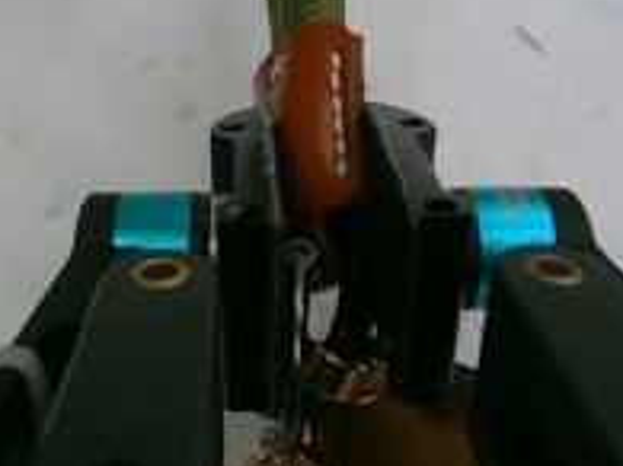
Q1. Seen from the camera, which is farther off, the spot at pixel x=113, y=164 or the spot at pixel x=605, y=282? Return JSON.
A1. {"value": "spot at pixel x=113, y=164"}

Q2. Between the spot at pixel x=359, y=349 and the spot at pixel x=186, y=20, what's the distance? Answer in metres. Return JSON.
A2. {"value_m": 0.090}

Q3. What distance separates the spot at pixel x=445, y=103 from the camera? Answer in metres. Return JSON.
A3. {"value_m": 0.144}

